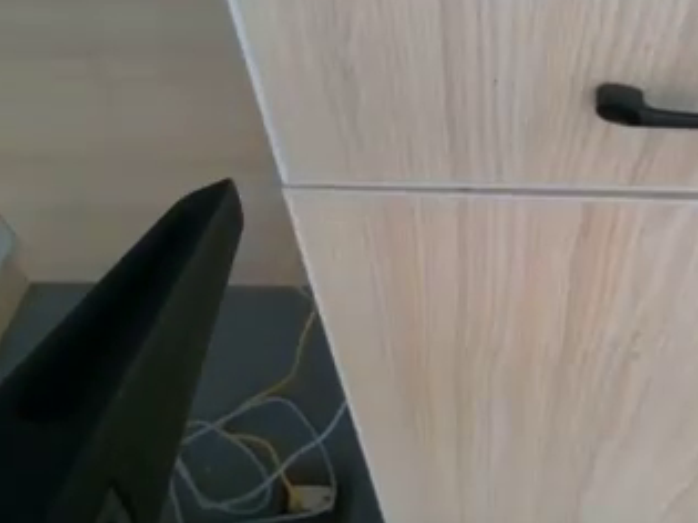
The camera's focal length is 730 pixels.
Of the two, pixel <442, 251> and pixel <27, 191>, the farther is pixel <27, 191>.
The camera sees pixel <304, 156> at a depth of 38 centimetres.
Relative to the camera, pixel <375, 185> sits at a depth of 39 centimetres.
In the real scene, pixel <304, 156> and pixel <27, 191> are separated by 107 centimetres, point to point.
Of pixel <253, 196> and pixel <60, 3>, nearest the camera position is pixel <60, 3>.
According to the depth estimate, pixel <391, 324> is 51 centimetres from the camera.
